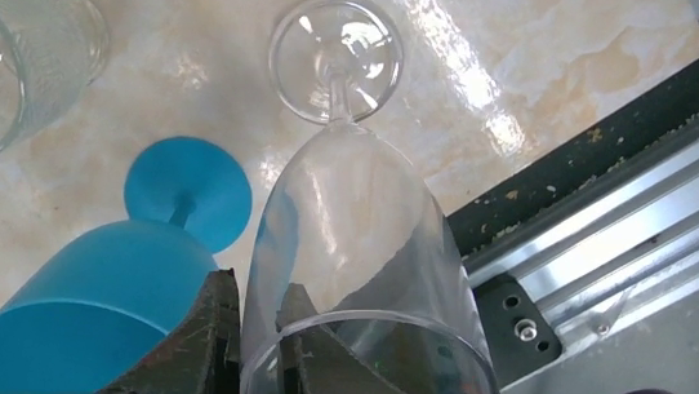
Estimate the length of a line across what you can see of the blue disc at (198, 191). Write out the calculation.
True span ≈ 7.2 cm
Opposite edges: (133, 164), (249, 213)
Span in the image = √((249 − 133)² + (213 − 164)²) = 126 px
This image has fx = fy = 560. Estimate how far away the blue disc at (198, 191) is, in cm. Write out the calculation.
Depth = focal length × true span / span in the image = 560 × 7.2 / 126 = 32.0 cm
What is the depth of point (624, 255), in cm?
33.2
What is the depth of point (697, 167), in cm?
31.0
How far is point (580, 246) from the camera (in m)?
0.33
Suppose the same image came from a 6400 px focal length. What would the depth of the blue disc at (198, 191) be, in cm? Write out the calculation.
Depth = focal length × true span / span in the image = 6400 × 7.2 / 126 = 365.7 cm
